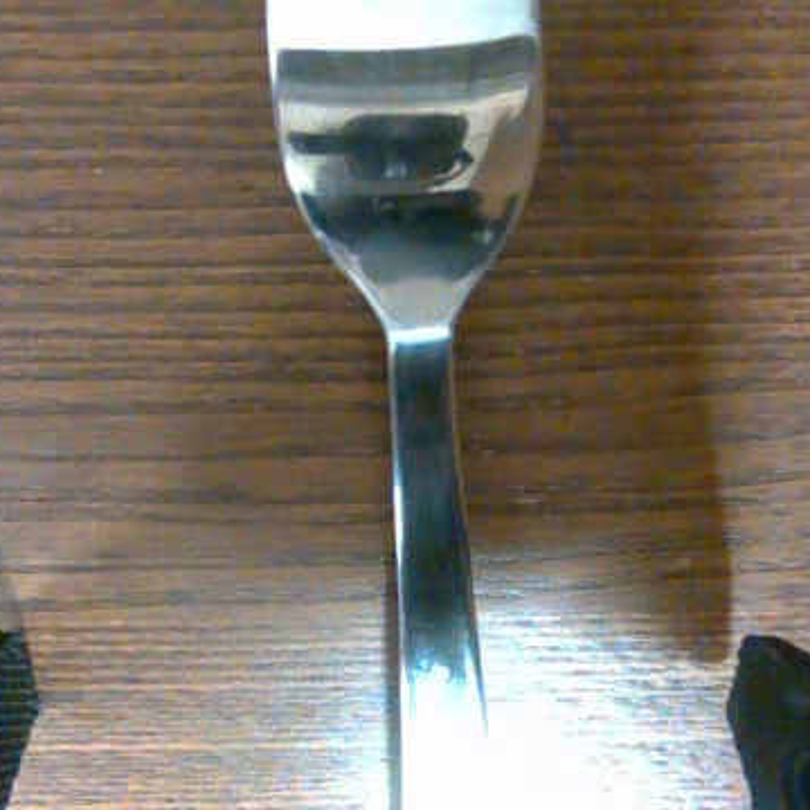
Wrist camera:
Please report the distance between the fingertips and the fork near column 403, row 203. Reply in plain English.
It measures 2.3 in.
